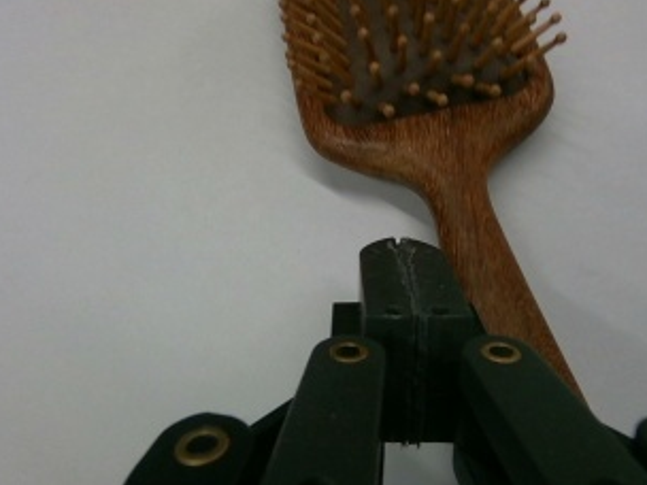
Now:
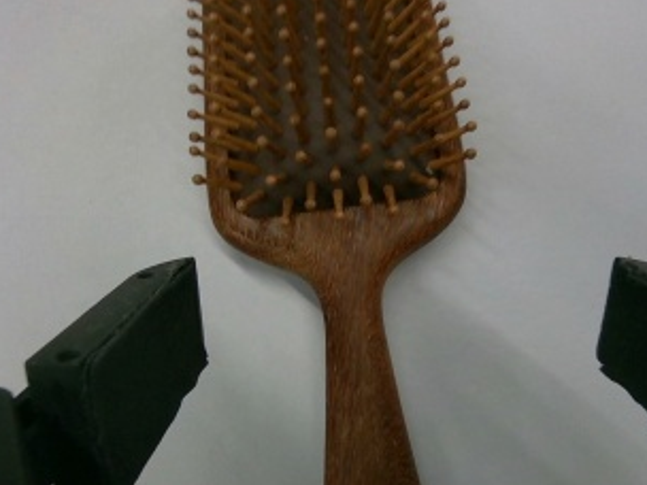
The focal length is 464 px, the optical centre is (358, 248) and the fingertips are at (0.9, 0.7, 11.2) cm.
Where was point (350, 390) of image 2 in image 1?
[474, 268]
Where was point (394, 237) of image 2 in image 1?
[492, 130]
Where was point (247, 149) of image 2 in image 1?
[336, 68]
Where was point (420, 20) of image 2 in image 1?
out of view
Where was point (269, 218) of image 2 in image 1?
[364, 125]
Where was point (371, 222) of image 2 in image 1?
[467, 119]
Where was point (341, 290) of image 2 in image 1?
[448, 179]
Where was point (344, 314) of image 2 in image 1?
[454, 199]
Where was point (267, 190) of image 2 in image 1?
[361, 98]
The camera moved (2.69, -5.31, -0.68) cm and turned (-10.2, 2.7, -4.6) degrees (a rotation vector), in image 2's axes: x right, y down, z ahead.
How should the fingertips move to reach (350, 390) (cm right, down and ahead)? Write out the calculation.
Same point in image 1: (474, 268)
Lens distortion: small
With the camera's turn undone = (474, 268) rotated by (10.2, -2.7, 4.6) degrees = (453, 194)
Parallax in y = 194 − 390 = -196 px
Pixels from centre = 194 − 248 = -54 px
Depth = (focal length × move down − pixels from centre × move ahead) ÷ parallax = (464 × (-5.31) − (-54) × (-0.68)) ÷ (-196) = (-2463.84 − 36.72) ÷ (-196) = -2500.56 ÷ (-196) = 12.8 cm
Right of the camera = (x − centre x) × depth ÷ focal length = (350 − 358) × 12.8 ÷ 464 = -0.2 cm
Down from the camera = (y − centre y) × depth ÷ focal length = (390 − 248) × 12.8 ÷ 464 = 3.9 cm
Offset = (right, down, depth) − fingertips = (-0.2, 3.9, 12.8) − (0.9, 0.7, 11.2) = (-1.1, 3.2, 1.6) cm
If I closed now, would that point be between the fingertips? no
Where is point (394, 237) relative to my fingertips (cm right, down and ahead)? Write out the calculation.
Same point in image 1: (492, 130)
Lens distortion: small
With the camera's turn undone = (492, 130) rotated by (10.2, -2.7, 4.6) degrees = (489, 50)
Parallax in y = 50 − 237 = -187 px
Pixels from centre = 50 − 248 = -198 px
Depth = (focal length × move down − pixels from centre × move ahead) ÷ parallax = (464 × (-5.31) − (-198) × (-0.68)) ÷ (-187) = (-2463.84 − 134.64) ÷ (-187) = -2598.48 ÷ (-187) = 13.9 cm
Right of the camera = (x − centre x) × depth ÷ focal length = (394 − 358) × 13.9 ÷ 464 = 1.1 cm
Down from the camera = (y − centre y) × depth ÷ focal length = (237 − 248) × 13.9 ÷ 464 = -0.3 cm
Offset = (right, down, depth) − fingertips = (1.1, -0.3, 13.9) − (0.9, 0.7, 11.2) = (0.2, -1.0, 2.7) cm
If I closed now, would that point be between the fingertips? no
